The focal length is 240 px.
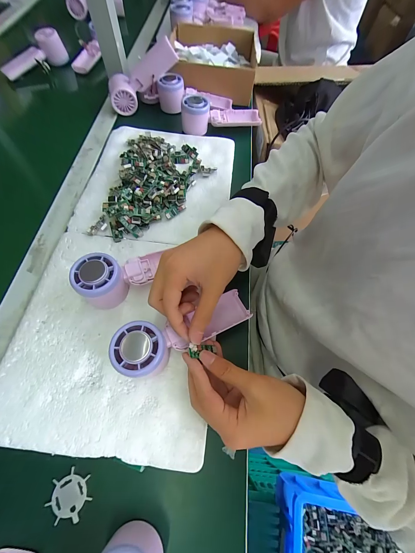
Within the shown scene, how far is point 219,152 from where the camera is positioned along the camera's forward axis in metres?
0.458

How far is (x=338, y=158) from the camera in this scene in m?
0.291

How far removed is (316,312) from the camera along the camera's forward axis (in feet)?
1.003

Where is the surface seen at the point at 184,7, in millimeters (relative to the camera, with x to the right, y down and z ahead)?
(-56, -646, 567)

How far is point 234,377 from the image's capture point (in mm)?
239

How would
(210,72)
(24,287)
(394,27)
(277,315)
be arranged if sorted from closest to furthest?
(24,287)
(277,315)
(210,72)
(394,27)

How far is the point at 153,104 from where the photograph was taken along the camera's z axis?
0.535 m

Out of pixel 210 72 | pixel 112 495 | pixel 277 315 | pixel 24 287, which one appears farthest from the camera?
pixel 210 72

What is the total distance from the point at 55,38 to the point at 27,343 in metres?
0.709

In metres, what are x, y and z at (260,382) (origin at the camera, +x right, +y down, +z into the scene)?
(0.052, 0.106, 0.235)

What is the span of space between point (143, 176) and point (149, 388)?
0.310m

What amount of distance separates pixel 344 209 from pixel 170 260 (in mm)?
190

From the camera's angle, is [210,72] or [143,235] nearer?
[143,235]

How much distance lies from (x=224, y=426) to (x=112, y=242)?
28.7 centimetres

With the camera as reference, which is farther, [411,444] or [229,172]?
[229,172]

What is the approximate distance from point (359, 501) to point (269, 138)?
0.586 metres

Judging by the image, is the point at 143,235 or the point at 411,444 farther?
the point at 143,235

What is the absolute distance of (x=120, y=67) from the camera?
516 millimetres

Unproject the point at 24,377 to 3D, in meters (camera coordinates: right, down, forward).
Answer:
(-0.211, 0.116, 0.272)

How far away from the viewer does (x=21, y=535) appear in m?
0.224

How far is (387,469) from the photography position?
0.221m

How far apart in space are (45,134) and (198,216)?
2.284ft

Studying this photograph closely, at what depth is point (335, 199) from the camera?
258 mm
